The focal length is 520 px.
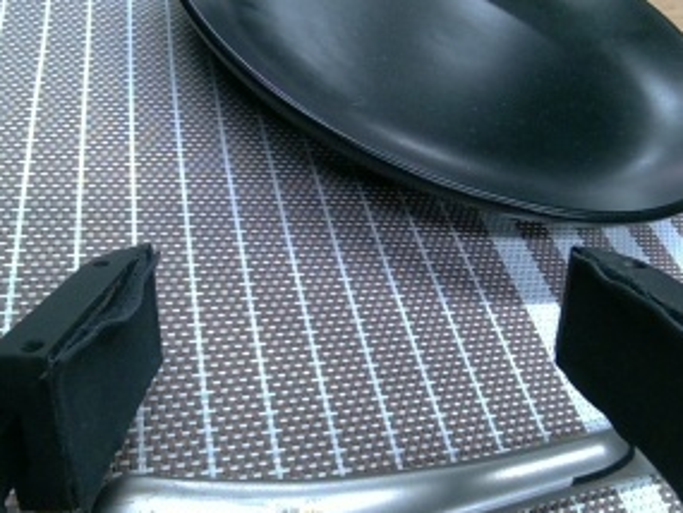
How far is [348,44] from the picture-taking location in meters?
0.191

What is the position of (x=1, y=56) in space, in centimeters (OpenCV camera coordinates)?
(-10.1, -5.9, 14.7)

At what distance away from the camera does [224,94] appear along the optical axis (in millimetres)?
164

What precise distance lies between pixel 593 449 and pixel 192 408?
0.080 meters

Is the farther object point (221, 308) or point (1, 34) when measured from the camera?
point (1, 34)

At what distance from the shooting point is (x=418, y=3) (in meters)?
0.223

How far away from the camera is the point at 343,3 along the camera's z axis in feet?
0.674

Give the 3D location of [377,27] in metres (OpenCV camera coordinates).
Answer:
(0.014, -0.090, 0.203)

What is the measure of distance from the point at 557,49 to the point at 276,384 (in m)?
0.200

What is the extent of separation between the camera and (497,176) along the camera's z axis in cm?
16.5

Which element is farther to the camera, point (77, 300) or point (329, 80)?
point (329, 80)

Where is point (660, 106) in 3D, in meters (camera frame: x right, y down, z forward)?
(0.123, -0.058, 0.206)

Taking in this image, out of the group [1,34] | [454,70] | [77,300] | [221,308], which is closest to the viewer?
[77,300]

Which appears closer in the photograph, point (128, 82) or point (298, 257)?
point (298, 257)

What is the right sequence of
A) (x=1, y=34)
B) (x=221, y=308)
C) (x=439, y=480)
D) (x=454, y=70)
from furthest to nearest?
(x=454, y=70), (x=1, y=34), (x=221, y=308), (x=439, y=480)

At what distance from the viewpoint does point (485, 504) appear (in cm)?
9.1

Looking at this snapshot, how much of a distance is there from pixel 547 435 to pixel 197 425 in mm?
81

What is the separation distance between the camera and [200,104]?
15.8 centimetres

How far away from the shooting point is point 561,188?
166 millimetres

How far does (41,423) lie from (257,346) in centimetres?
5.9

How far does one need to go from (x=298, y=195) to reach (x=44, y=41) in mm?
95

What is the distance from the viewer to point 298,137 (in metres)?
0.162

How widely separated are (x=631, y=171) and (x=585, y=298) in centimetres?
10.9
